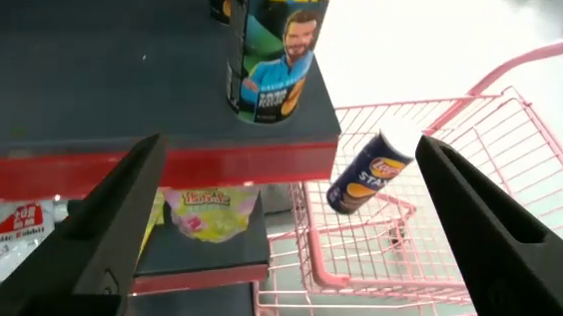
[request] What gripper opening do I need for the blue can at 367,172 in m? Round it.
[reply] 0.06
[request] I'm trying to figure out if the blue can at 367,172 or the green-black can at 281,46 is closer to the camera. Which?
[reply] green-black can
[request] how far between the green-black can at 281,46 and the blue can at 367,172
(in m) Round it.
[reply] 0.34
